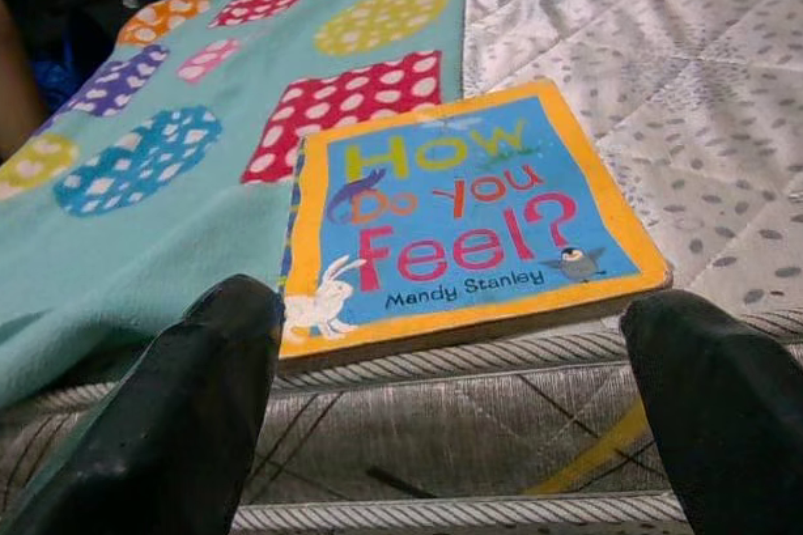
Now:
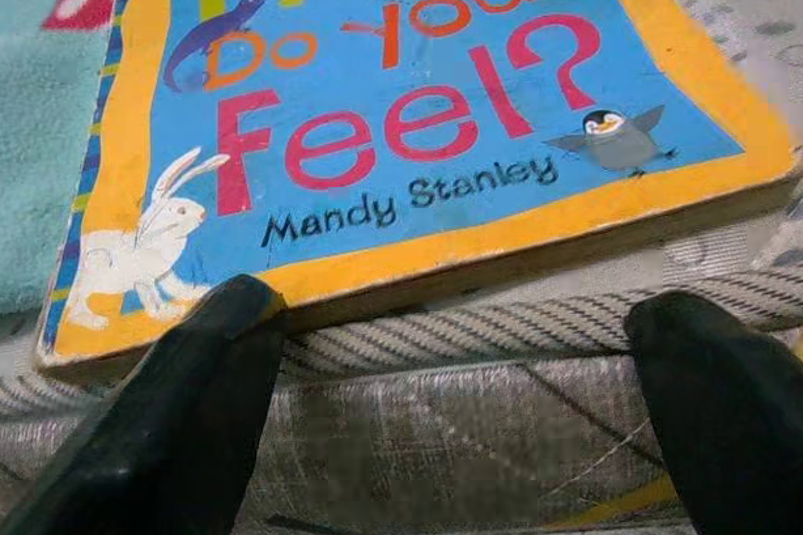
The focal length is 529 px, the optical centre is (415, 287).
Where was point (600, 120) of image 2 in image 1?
[570, 253]
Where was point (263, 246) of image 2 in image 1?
[386, 307]
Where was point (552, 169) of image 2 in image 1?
[541, 276]
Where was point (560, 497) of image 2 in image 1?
[541, 459]
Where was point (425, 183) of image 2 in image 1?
[473, 280]
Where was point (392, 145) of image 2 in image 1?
[456, 260]
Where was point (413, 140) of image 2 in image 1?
[468, 258]
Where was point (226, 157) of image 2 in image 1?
[364, 261]
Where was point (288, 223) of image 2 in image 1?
[399, 296]
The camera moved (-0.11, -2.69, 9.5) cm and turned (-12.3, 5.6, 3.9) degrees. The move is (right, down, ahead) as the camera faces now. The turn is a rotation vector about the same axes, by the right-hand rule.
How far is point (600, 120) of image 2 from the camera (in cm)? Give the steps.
Match in image 1: (570, 253)
Lens distortion: small
With the camera's turn undone = (570, 253) rotated by (12.3, -5.6, -3.9) degrees = (513, 129)
Shift in x = 513 - 600 = -87 px
Pixels from centre = 513 - 415 = 98 px
Depth = (focal length * move right - pixels from centre * move ahead) / shift = (529 * (-0.11) - 98 * 9.5) / (-87) = (-58.19 - 931) / (-87) = -989.19 / (-87) = 11.4 cm
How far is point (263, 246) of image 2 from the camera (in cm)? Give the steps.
Match in image 1: (386, 307)
Lens distortion: small
With the camera's turn undone = (386, 307) rotated by (12.3, -5.6, -3.9) degrees = (330, 196)
Shift in x = 330 - 263 = 67 px
Pixels from centre = 330 - 415 = -85 px
Depth = (focal length * move right - pixels from centre * move ahead) / shift = (529 * (-0.11) - (-85) * 9.5) / 67 = (-58.19 - (-807.5)) / 67 = 749.31 / 67 = 11.2 cm
